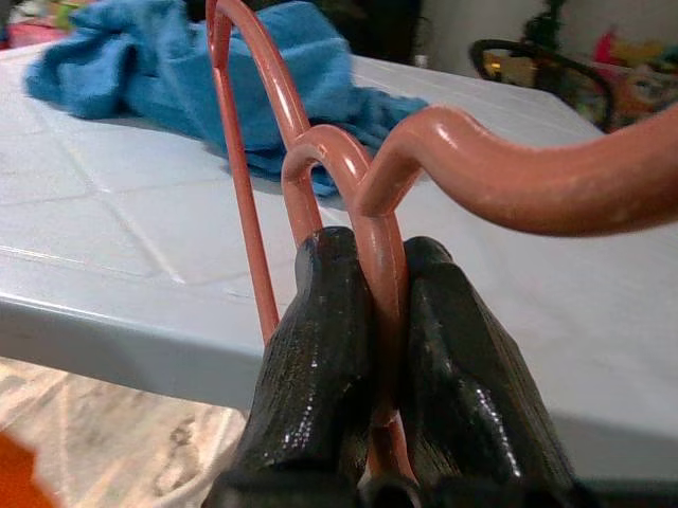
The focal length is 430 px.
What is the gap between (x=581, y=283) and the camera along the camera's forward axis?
252 mm

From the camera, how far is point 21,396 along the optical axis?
0.925 metres

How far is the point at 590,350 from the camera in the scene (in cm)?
20.2

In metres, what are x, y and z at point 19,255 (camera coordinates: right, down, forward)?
(-0.152, 0.003, 0.204)

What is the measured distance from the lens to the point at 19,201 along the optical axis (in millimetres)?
243

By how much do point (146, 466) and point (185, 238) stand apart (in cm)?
79.3

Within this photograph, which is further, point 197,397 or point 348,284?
point 197,397

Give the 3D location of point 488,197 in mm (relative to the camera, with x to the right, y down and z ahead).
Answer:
(19, -7, 54)

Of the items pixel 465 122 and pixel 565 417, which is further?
pixel 565 417

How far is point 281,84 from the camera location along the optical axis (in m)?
0.113

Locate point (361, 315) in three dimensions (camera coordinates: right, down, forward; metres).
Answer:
(0.003, 0.010, 0.065)

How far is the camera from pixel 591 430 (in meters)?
0.168

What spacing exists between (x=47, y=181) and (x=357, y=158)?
266 mm

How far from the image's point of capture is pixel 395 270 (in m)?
0.073

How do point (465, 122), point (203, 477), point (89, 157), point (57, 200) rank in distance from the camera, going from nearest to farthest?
1. point (465, 122)
2. point (57, 200)
3. point (89, 157)
4. point (203, 477)

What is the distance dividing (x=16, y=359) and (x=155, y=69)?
0.257 meters

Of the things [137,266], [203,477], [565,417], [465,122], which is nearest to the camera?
[465,122]

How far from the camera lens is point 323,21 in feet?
1.144

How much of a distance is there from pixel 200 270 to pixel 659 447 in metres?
0.209

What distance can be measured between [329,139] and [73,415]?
1.056m

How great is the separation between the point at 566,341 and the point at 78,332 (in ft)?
0.715

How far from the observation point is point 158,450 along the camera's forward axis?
2.816 ft

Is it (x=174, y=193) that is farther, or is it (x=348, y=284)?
(x=174, y=193)
